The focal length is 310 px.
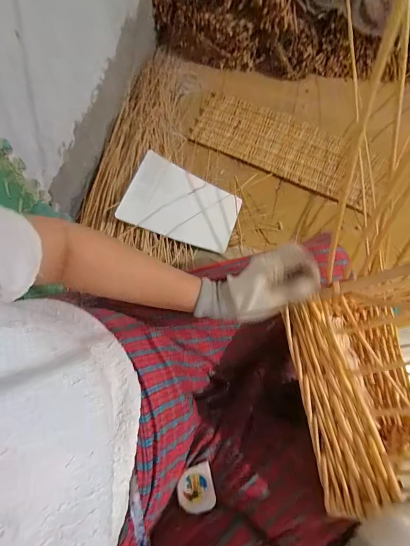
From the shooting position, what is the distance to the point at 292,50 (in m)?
1.088

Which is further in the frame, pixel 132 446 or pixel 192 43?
pixel 192 43

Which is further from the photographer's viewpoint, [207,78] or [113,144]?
[207,78]

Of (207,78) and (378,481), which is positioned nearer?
(378,481)

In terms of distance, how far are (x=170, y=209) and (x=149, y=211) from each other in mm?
69

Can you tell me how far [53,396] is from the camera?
0.738 ft

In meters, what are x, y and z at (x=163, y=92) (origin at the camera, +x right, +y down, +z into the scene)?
(-0.148, -0.647, 1.109)

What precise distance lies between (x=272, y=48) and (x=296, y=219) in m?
0.638

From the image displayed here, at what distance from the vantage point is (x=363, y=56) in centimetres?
110.7

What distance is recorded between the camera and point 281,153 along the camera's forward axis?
1.070 meters

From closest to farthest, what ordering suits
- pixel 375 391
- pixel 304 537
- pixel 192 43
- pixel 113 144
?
pixel 304 537
pixel 375 391
pixel 113 144
pixel 192 43

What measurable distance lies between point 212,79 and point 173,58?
6.52 inches

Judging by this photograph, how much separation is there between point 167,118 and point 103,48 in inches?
12.05

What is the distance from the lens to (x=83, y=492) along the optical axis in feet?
0.760

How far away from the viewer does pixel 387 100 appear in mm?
1149

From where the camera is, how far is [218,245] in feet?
3.160

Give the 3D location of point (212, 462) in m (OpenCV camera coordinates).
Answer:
(0.011, 0.275, 0.450)

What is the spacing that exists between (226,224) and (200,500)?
0.743 metres

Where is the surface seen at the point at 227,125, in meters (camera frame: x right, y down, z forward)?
(0.079, -0.525, 1.106)

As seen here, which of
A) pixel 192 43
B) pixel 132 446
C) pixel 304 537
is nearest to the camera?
pixel 132 446

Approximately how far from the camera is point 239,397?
57.9 centimetres

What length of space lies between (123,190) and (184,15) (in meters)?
0.684

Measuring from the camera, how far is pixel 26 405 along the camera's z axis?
0.680 feet
